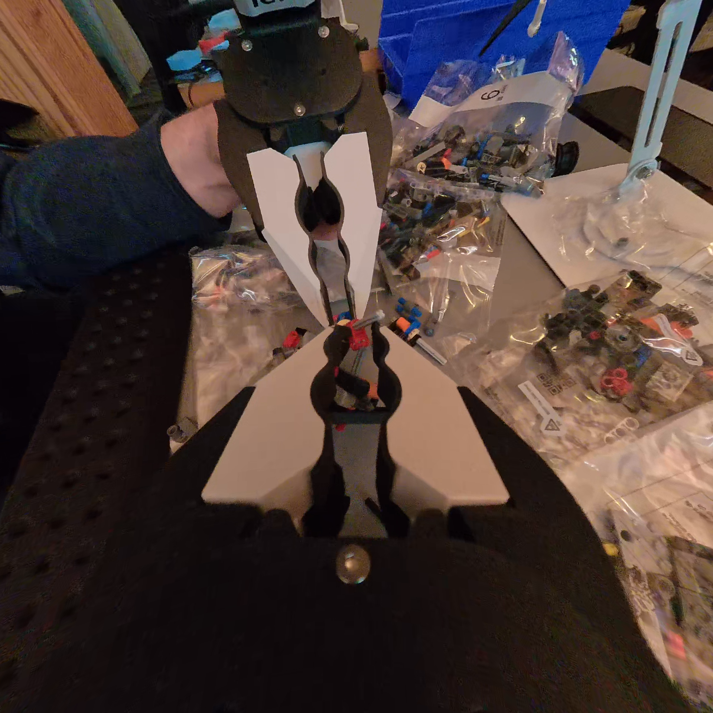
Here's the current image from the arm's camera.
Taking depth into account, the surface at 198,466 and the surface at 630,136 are fifty-five centimetres apart.
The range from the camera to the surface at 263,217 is sixteen centimetres.
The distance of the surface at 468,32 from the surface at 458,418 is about fifty-three centimetres.
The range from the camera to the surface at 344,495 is eighteen centimetres.
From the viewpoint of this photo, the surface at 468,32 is thirty-eight centimetres away.
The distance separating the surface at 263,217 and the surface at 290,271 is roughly three centimetres.
